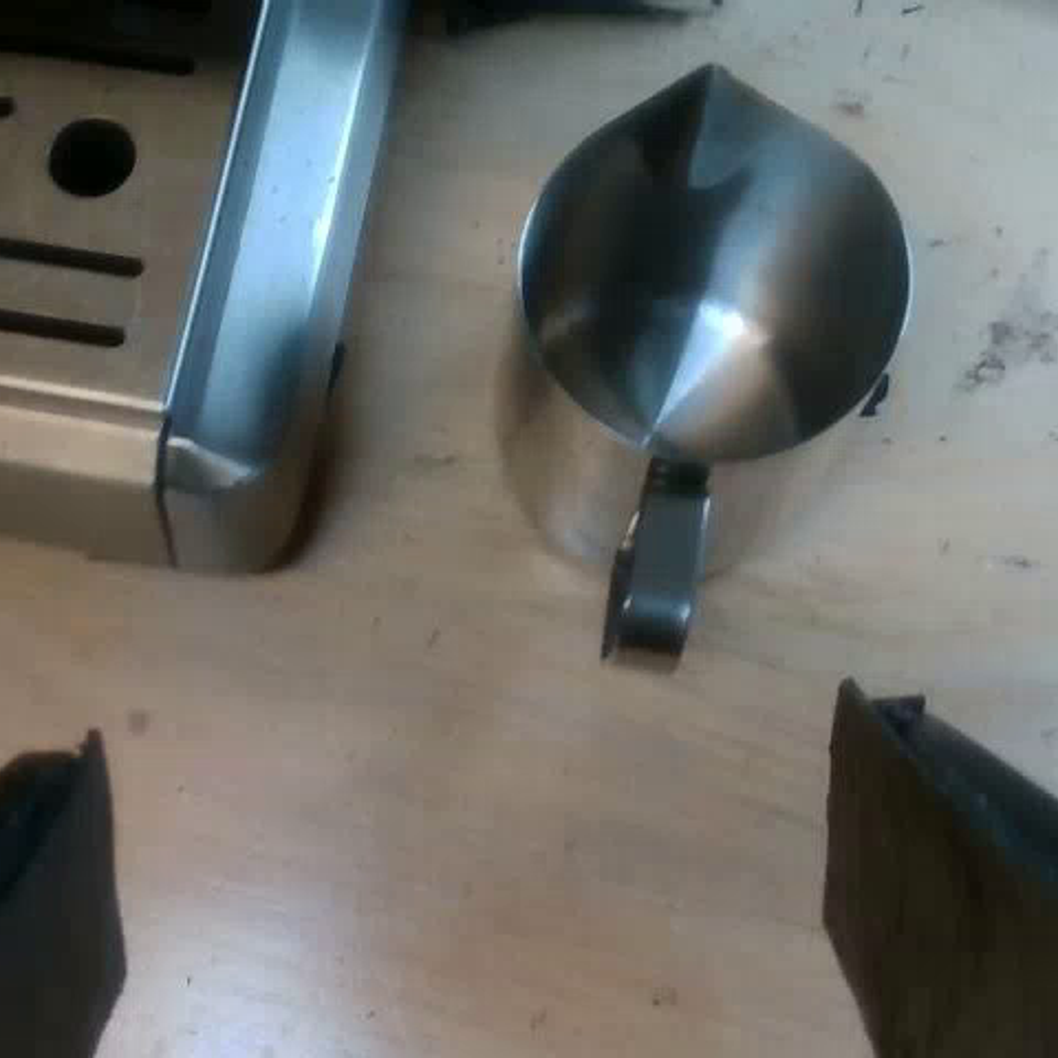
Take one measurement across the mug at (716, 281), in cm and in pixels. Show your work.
True span ~ 11.0 cm
Endpoints: (554, 543), (814, 125)
Span in the image = sqrt((814 - 554)**2 + (543 - 125)**2) = 492 px
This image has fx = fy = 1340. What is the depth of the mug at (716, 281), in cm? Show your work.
Depth = focal length * true span / span in the image = 1340 * 11.0 / 492 = 30.0 cm
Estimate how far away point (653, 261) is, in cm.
29.1
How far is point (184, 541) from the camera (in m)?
0.304
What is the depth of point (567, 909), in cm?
30.8
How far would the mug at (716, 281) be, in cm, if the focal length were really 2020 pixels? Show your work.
Depth = focal length * true span / span in the image = 2020 * 11.0 / 492 = 45.2 cm
